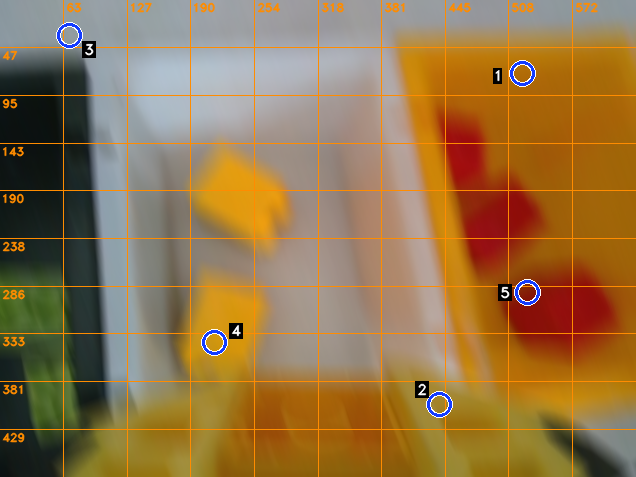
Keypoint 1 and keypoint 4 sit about 0.190 metres from each other.
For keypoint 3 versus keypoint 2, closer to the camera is keypoint 2.
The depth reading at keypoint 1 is 0.183 metres.
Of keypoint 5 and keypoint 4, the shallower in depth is keypoint 4.
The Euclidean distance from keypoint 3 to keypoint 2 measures 0.273 metres.
